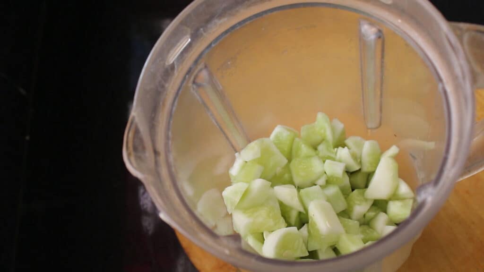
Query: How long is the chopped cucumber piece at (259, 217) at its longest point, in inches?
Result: 1.0 in
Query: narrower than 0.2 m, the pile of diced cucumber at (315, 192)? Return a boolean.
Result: true
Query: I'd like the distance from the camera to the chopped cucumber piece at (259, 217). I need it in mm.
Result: 364 mm
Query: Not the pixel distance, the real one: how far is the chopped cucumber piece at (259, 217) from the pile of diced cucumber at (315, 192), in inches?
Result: 1.3 in
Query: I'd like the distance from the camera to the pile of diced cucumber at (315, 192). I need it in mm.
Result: 371 mm
